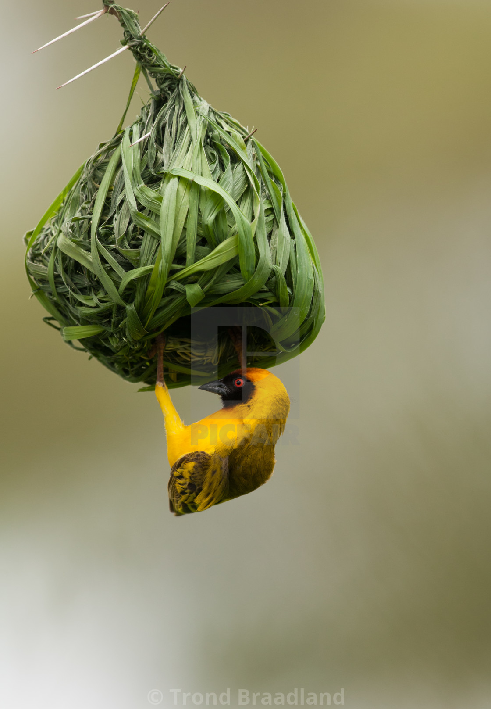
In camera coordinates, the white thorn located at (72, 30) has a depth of 26 centimetres.
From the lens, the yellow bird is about 29 centimetres away.
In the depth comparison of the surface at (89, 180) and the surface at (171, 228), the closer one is the surface at (171, 228).
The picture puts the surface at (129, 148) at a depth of 28 centimetres.
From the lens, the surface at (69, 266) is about 29 centimetres away.
